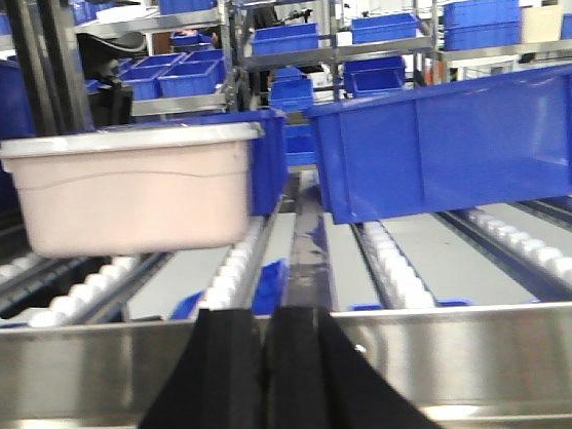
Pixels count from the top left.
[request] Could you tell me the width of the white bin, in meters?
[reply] 0.147 meters
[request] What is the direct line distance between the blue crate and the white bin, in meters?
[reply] 0.407 meters
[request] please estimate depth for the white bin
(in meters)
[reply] 0.577 meters
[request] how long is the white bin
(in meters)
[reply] 0.266 meters
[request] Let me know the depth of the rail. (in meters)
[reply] 0.355 meters
